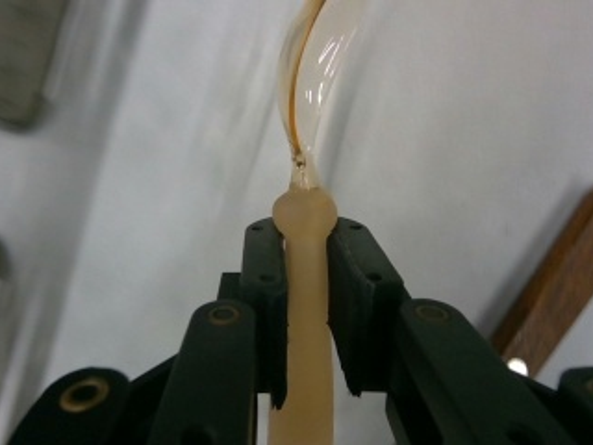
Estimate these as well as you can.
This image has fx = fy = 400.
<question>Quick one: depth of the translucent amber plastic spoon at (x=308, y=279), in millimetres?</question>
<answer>Approx. 93mm.</answer>
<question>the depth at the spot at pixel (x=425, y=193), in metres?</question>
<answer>Approx. 0.131m.</answer>
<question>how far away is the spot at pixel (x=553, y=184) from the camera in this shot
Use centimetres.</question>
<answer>Approx. 13.1cm.</answer>
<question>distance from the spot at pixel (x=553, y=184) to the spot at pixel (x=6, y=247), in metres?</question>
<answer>Approx. 0.179m.</answer>
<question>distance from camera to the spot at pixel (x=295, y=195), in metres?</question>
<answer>Approx. 0.096m.</answer>
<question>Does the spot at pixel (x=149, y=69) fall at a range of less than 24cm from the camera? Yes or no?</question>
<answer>Yes.</answer>
